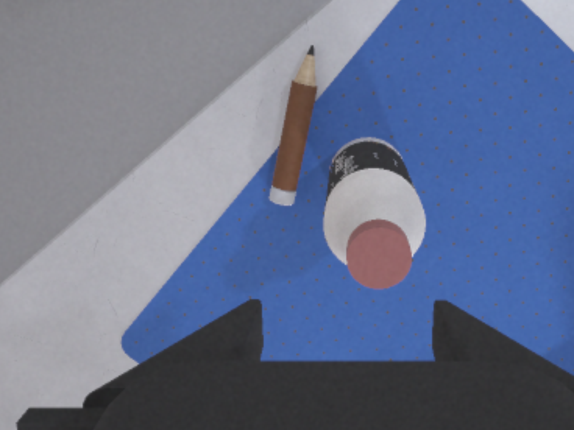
Operator: How far away does the bottle at [373, 212] sit from the point where this was shot? No need to be exact.
Robot: 297 millimeters
Operator: The surface at [504, 116] is how far from the camera? No need to be exact.
Robot: 416 millimeters
Operator: Would the surface at [503, 290] be more than 300 millimeters from the camera in this shot?
Robot: yep
Operator: How far does the camera sit from the marker at [295, 133]? No need to be exact.
Robot: 416 millimeters
Operator: depth of the surface at [220, 52]
No need to be exact.
Robot: 1156 millimeters
Operator: Is the surface at [488, 209] more in the foreground than the surface at [378, 162]?
Robot: nope
Operator: How much farther from the viewer is the surface at [273, 97] than the surface at [400, 215]? No need to be exact.
Robot: 129 millimeters
